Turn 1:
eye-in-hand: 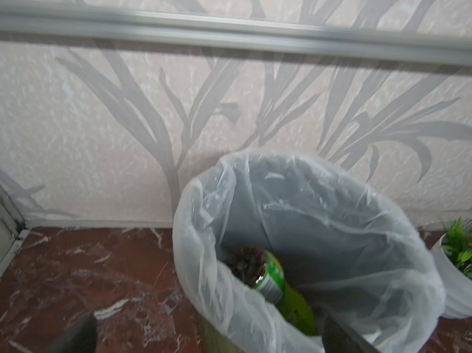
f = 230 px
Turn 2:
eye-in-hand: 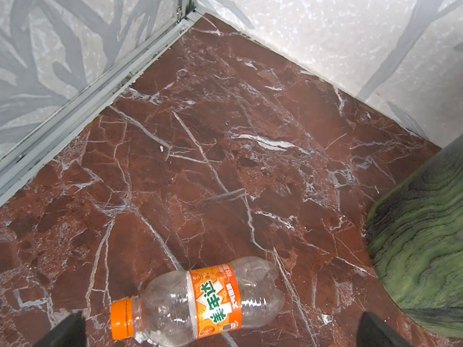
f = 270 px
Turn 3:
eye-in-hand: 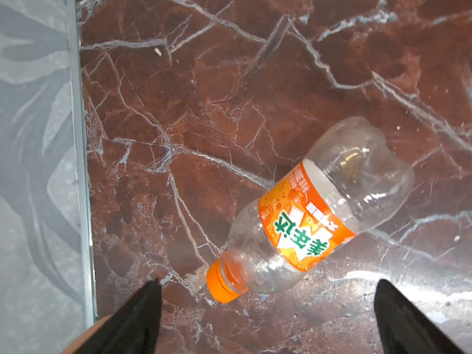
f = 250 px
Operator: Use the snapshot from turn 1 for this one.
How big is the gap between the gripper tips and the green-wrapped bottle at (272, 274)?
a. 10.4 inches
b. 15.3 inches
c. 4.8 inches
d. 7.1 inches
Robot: d.
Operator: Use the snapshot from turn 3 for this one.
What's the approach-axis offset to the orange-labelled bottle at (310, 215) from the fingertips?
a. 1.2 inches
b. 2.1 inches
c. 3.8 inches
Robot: b.
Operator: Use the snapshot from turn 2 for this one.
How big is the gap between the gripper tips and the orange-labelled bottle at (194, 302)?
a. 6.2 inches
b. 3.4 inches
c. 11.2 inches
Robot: a.
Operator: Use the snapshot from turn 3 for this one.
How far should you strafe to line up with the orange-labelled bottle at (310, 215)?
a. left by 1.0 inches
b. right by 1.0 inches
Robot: b.
